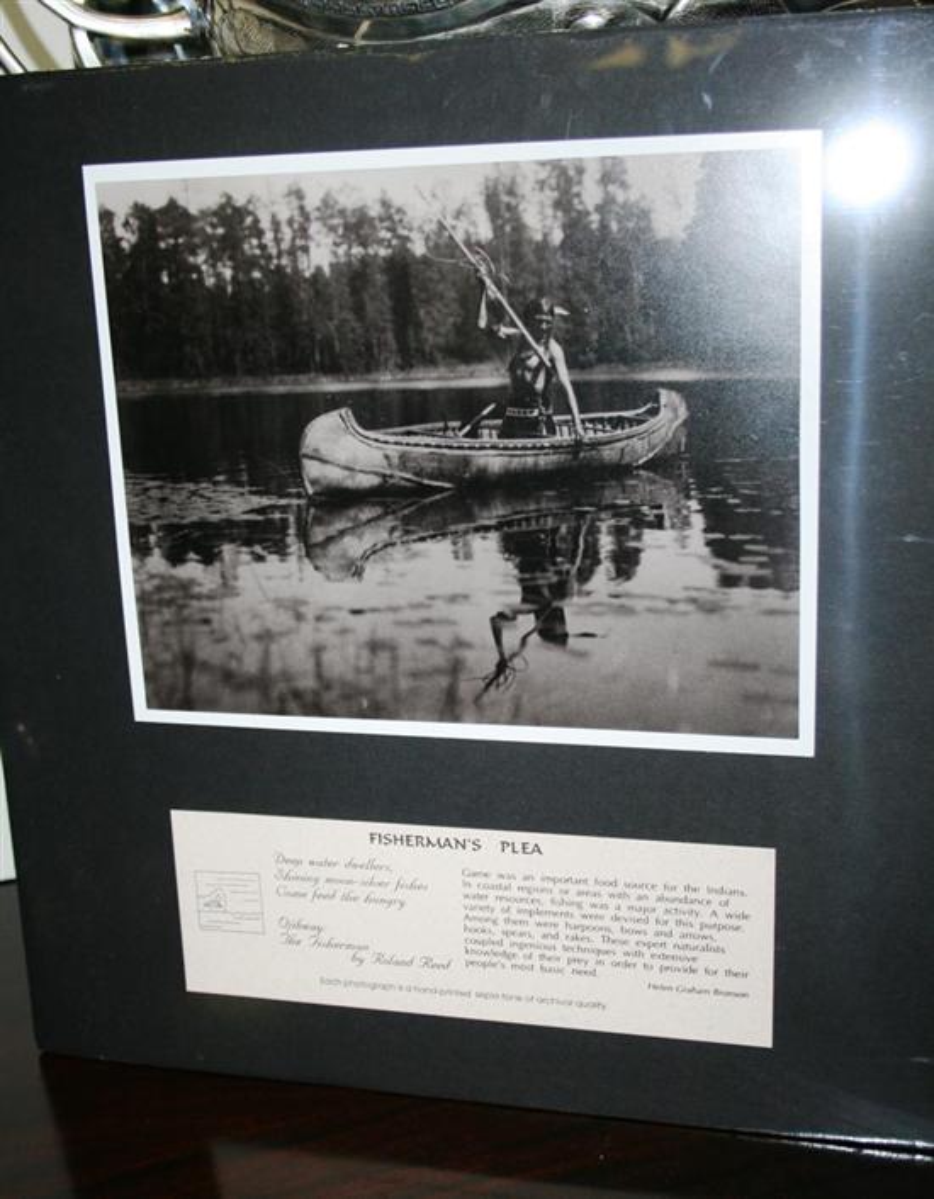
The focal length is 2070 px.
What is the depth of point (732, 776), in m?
0.733
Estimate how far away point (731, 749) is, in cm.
73.0
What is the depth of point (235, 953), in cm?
80.4
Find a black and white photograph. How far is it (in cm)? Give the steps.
Location: (467, 439)
Opposite edges: (106, 408), (814, 464)
Apparent size = sqrt((814 - 106)^2 + (464 - 408)^2) = 710 px
Physical size: about 25.0 cm
Distance from the camera = focal length * physical size / apparent size = 2070 * 25.0 / 710 = 72.9 cm
